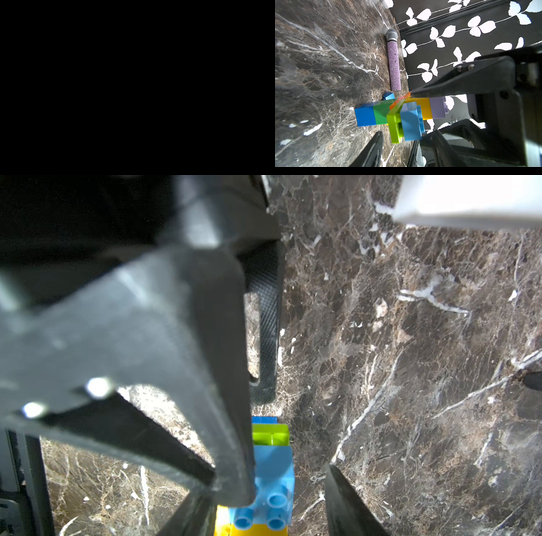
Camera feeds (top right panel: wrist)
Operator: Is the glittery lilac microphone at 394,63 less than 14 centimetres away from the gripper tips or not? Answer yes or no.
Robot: No
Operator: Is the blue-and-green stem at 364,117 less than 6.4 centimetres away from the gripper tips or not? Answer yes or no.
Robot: No
